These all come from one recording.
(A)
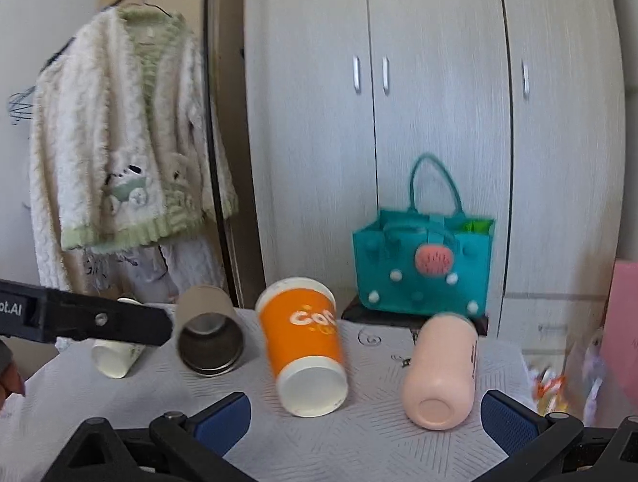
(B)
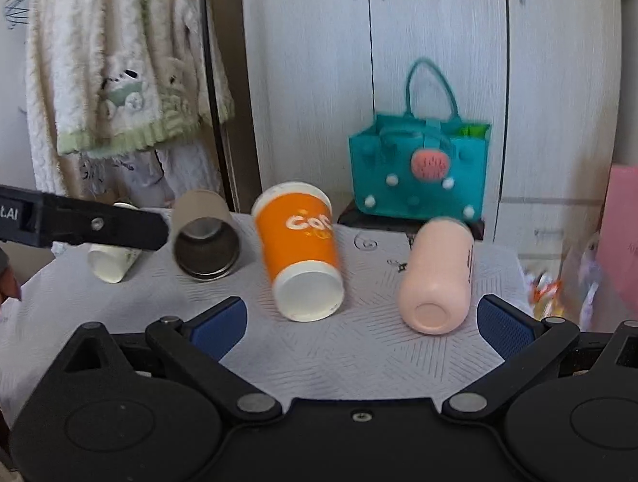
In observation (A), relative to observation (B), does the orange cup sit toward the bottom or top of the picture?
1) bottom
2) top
1)
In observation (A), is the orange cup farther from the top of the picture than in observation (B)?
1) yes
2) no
1)
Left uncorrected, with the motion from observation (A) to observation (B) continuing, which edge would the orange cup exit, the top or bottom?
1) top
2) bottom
1)
